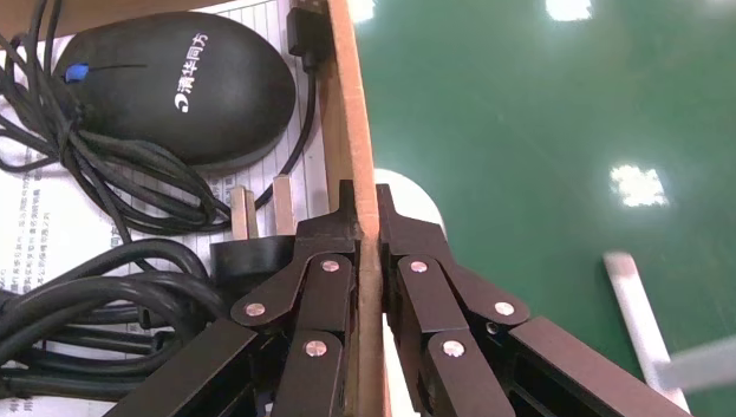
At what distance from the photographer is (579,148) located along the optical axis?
110.8 centimetres

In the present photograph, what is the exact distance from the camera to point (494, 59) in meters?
1.18

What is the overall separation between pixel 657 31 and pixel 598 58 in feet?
0.60

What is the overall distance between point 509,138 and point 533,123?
0.226ft

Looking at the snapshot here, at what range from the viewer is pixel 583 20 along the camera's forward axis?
48.91 inches

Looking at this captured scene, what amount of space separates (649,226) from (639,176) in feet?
0.36

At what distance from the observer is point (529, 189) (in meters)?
1.06

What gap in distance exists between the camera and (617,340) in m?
0.95

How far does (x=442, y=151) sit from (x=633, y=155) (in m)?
0.41

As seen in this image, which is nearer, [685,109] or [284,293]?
[284,293]

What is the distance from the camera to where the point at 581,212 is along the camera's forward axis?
3.447 feet

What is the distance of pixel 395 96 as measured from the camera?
1126mm

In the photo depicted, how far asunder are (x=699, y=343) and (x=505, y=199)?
0.43 meters

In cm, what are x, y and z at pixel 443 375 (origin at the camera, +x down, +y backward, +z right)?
(2.6, -8.3, 1.2)

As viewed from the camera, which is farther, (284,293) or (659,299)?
(659,299)

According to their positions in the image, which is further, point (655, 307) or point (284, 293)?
point (655, 307)

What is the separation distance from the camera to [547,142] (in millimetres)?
1109

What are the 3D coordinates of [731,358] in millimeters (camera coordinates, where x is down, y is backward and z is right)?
(204, -731, 494)

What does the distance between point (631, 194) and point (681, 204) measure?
10.0 cm

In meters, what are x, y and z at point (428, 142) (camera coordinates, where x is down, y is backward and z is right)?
(-0.140, -1.090, 0.125)

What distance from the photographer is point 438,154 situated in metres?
1.08
